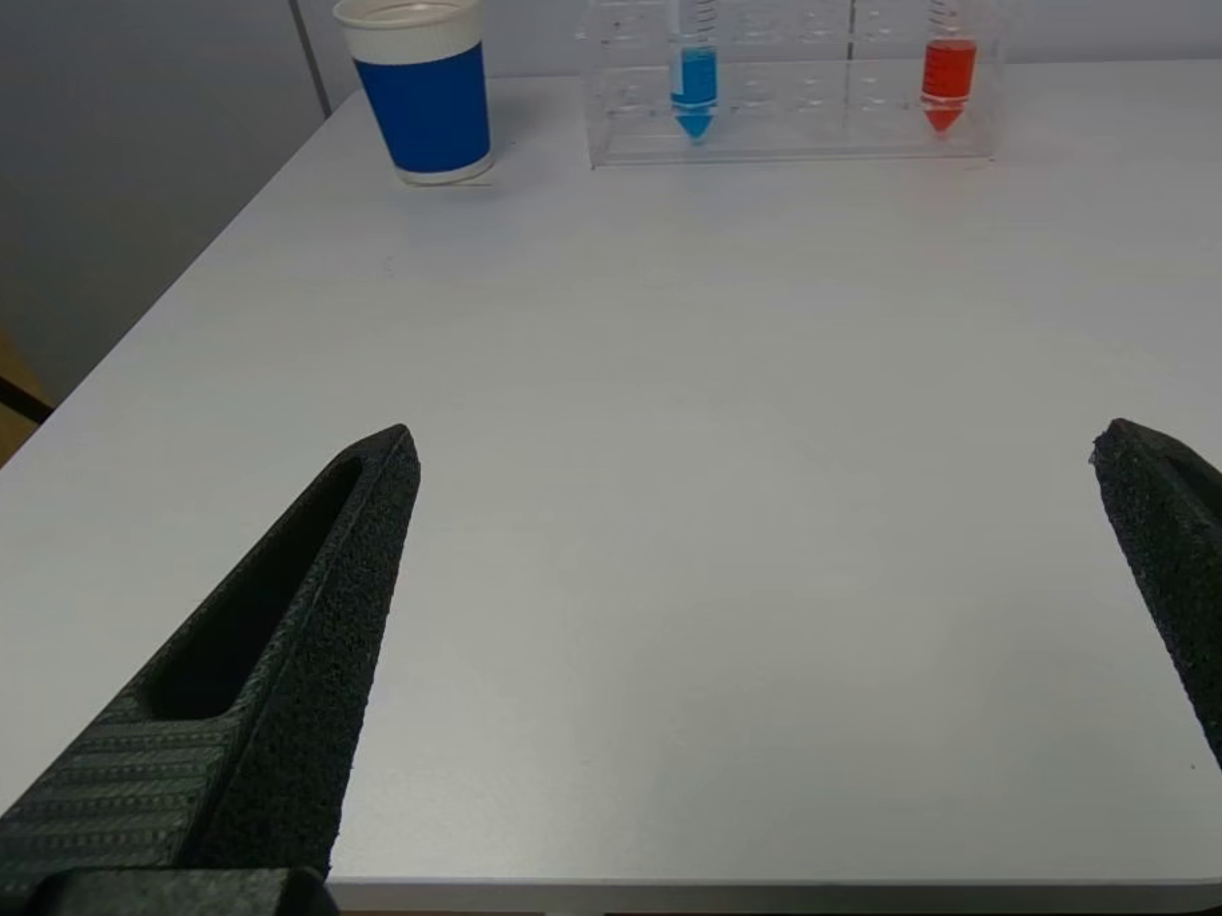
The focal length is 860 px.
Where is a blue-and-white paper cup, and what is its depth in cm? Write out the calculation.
Pixel: (444, 115)
Edge pixels: (367, 93), (484, 84)
Apparent size = √((484 - 367)² + (93 - 84)²) = 117 px
Physical size ≈ 6.4 cm
Depth = focal length · physical size / apparent size = 860 · 6.4 / 117 = 47.0 cm
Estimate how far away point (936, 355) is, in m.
0.358
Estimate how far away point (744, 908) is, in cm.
20.8
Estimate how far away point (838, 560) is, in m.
0.278
